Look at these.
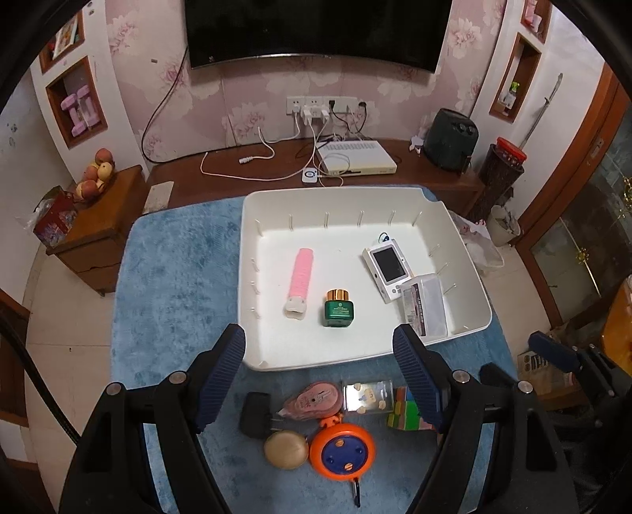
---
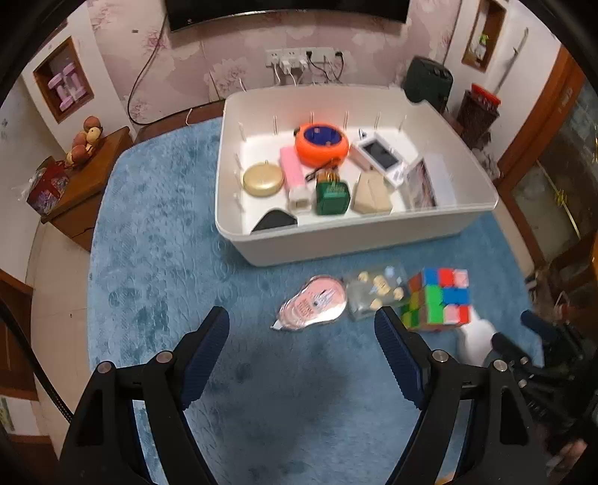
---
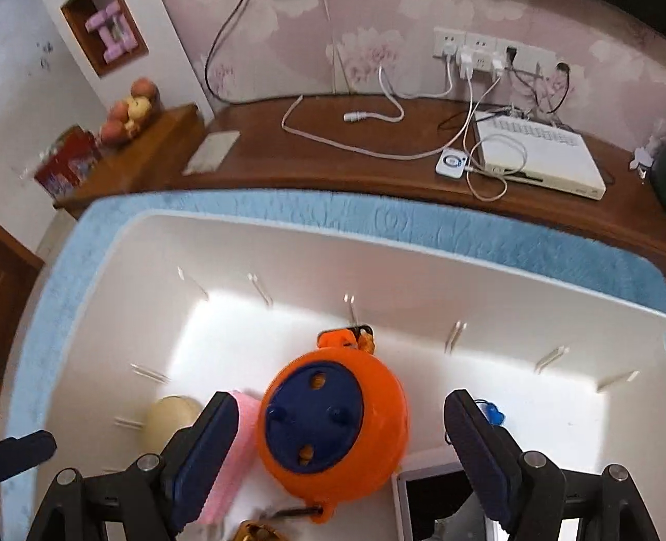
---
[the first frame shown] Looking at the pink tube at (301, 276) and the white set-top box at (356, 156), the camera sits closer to the pink tube.
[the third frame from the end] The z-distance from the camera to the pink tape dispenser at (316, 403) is 0.25 m.
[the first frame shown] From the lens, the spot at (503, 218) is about 1.28 m away.
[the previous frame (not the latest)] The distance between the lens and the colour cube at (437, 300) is 0.18 m.
